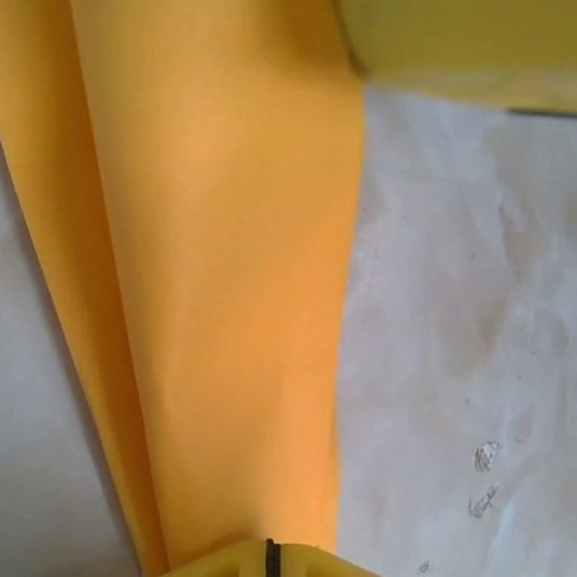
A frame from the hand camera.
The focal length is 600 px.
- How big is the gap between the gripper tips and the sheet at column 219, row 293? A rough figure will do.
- 4cm
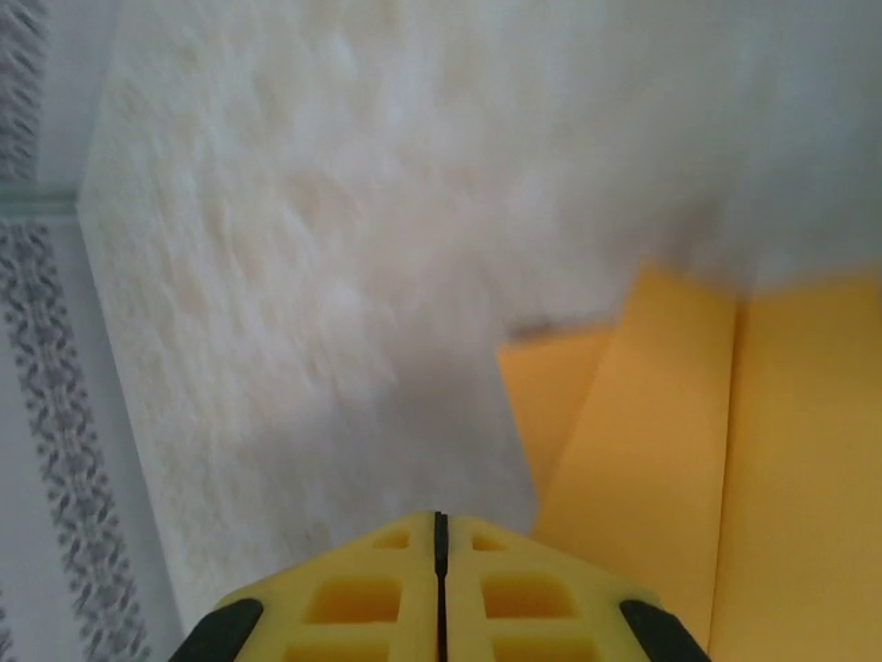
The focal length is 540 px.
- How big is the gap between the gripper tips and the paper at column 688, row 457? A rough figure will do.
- 6cm
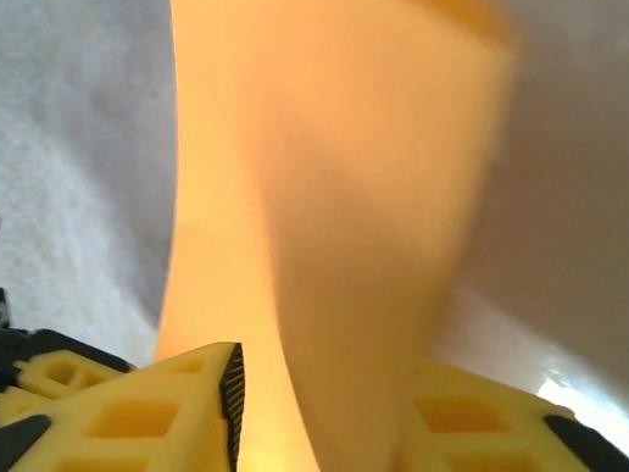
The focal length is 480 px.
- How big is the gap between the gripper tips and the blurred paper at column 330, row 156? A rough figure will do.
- 6cm
